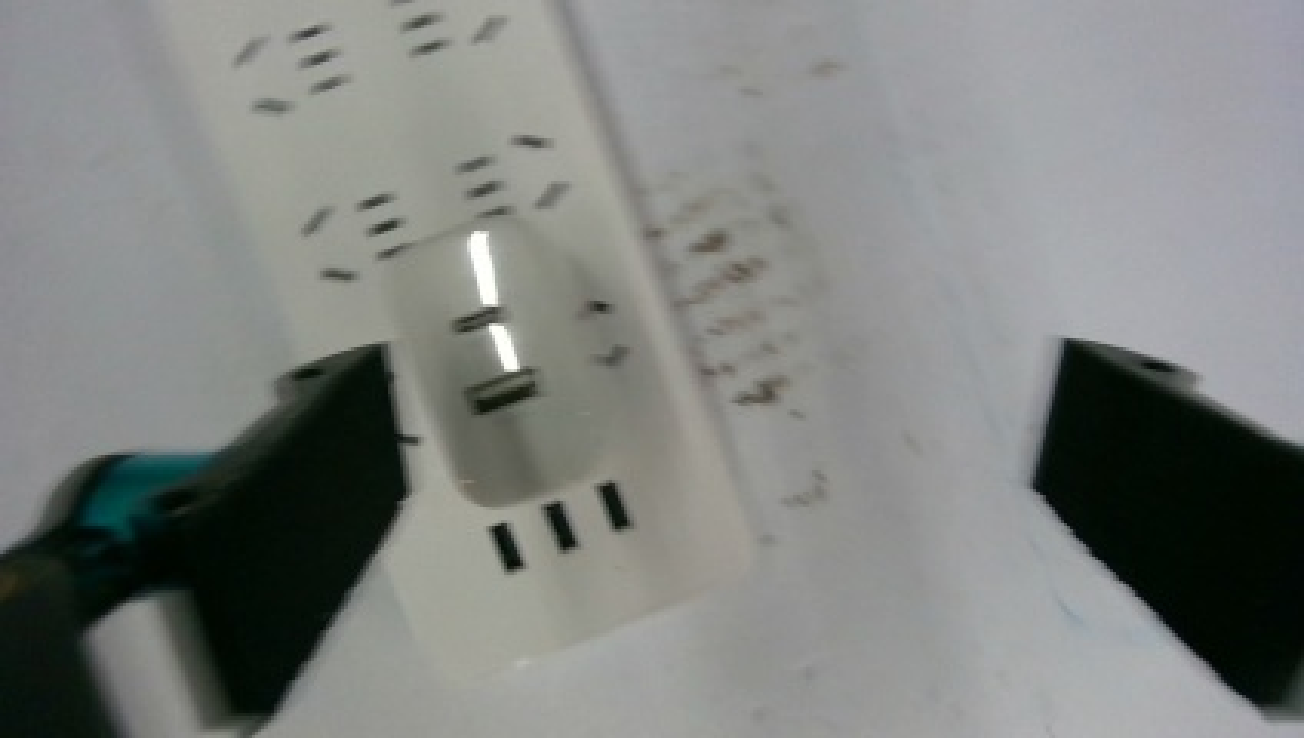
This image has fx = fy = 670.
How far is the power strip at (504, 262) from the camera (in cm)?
16.1
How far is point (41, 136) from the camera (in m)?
0.179
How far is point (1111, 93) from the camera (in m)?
0.198
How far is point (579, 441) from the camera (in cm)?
16.3
